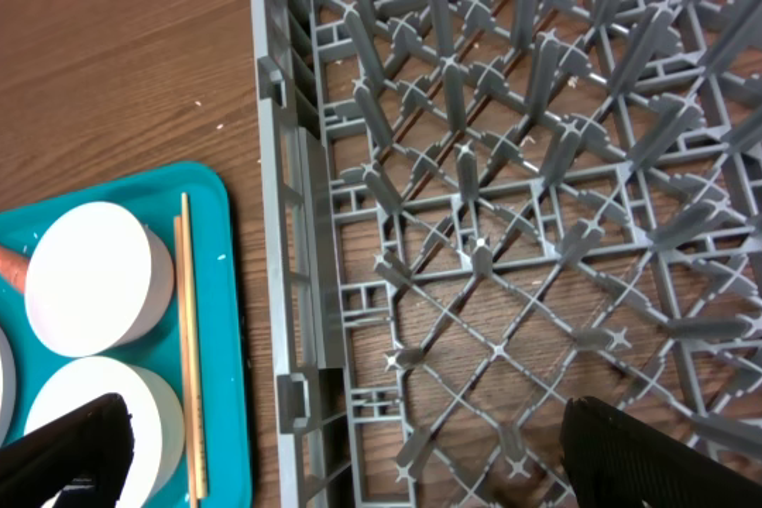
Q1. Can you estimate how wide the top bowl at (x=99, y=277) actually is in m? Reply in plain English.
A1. In reality, the top bowl at (x=99, y=277) is 0.122 m wide.

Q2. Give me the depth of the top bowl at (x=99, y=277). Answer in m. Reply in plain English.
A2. In camera coordinates, the top bowl at (x=99, y=277) has a depth of 0.389 m.

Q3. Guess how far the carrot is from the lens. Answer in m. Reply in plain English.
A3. By my estimate, the carrot is 0.413 m from the camera.

